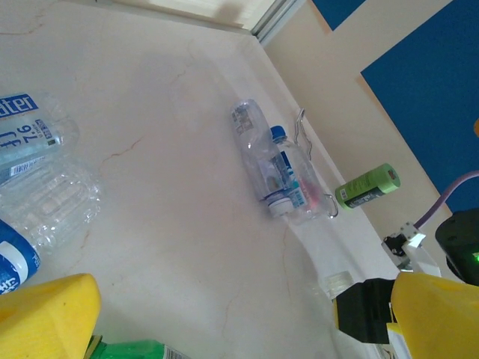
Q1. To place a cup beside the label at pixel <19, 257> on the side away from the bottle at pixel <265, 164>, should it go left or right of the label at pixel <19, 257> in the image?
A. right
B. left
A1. B

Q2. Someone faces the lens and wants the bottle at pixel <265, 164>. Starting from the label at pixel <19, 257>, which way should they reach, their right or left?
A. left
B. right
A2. A

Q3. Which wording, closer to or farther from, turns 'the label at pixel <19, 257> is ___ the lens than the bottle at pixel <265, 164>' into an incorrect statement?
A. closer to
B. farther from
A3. B

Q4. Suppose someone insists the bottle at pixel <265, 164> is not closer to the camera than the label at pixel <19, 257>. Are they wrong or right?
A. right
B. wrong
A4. A

